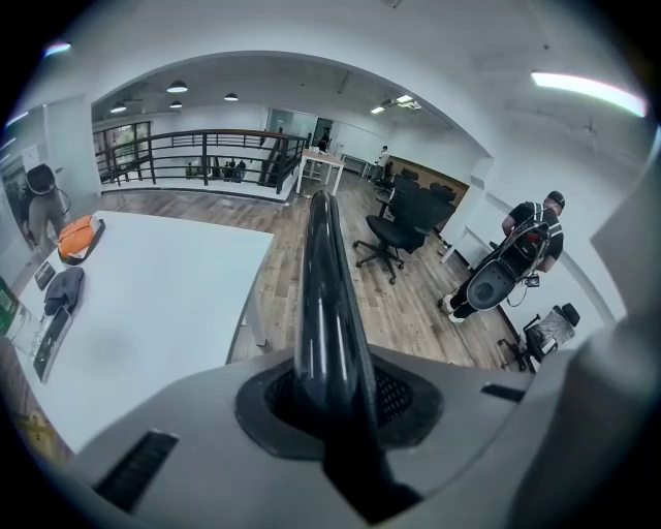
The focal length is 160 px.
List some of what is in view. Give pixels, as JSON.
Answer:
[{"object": "person", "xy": [556, 246]}]

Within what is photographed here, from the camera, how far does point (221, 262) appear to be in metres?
0.31

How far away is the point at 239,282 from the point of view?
288 mm

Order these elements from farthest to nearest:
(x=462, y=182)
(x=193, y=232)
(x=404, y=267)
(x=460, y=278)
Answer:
(x=462, y=182) > (x=460, y=278) > (x=404, y=267) > (x=193, y=232)

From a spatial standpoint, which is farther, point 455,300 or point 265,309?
point 455,300

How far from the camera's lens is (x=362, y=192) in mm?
4261

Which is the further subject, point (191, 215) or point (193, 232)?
point (191, 215)

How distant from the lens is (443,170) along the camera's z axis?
3.27 meters

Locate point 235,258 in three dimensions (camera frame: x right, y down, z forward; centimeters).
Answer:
(-22.2, -2.0, 32.8)

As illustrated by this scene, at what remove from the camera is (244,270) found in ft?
1.03

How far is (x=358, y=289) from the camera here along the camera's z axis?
1.42 meters

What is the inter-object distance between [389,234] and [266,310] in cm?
124.2

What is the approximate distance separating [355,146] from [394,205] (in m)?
5.26

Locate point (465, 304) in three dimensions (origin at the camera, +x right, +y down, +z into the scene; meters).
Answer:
(1.396, 0.385, 1.325)

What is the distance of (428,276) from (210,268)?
2.29m

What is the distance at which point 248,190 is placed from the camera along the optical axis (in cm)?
225.7

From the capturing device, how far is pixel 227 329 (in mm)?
220

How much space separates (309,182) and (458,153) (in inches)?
153.06
